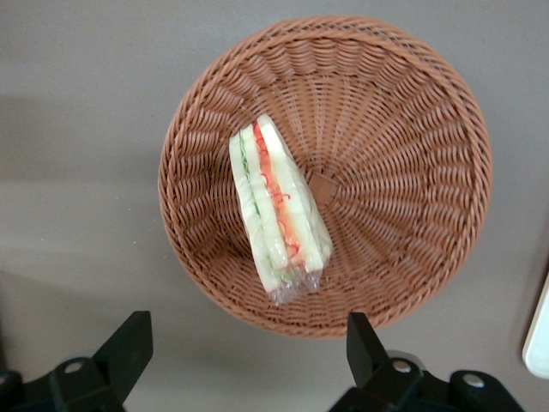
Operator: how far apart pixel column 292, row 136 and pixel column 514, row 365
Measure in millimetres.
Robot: around 395 mm
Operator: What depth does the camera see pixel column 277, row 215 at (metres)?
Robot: around 0.252 m
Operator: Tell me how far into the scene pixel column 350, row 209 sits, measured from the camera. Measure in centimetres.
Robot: around 33.8 cm
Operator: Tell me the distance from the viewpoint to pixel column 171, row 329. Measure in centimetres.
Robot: around 40.3 cm
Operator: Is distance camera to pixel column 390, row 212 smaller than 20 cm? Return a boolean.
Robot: false
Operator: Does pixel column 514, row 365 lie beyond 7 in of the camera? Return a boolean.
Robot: true
